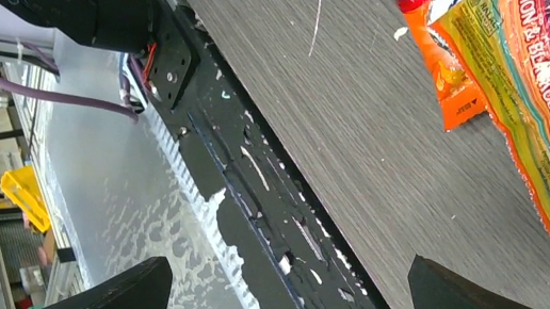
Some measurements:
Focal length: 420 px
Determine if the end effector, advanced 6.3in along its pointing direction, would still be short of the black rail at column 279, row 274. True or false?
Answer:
false
